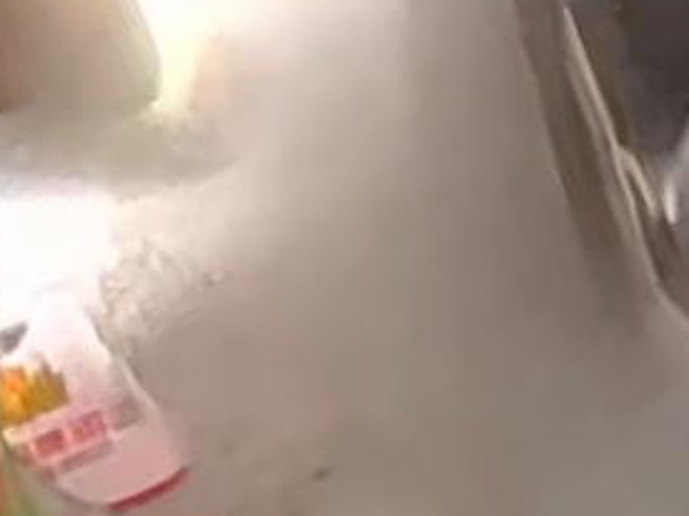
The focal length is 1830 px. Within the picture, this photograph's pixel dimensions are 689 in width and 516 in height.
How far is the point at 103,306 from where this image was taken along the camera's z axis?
1.384 metres

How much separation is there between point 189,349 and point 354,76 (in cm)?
23.6

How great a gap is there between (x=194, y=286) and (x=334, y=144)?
0.149 m

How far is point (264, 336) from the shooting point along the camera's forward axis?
1.361 m

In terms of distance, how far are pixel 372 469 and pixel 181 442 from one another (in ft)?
0.468

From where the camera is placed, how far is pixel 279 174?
1373mm

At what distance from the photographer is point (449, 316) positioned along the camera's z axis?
134.4 centimetres

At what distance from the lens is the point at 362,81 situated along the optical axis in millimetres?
1369

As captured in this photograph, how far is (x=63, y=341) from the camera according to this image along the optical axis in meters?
1.385

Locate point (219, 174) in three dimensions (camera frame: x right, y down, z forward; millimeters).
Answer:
(-92, -62, 1378)

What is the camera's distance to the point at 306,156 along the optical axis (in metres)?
1.373

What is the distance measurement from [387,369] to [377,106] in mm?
196

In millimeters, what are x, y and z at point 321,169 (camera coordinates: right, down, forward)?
(-16, -66, 1369)

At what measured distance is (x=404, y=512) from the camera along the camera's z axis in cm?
132.2

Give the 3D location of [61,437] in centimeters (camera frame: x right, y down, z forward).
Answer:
(-20.8, 13.2, 137.0)

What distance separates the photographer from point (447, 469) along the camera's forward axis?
1.325 meters

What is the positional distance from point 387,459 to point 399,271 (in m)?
0.138

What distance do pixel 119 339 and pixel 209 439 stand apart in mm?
102
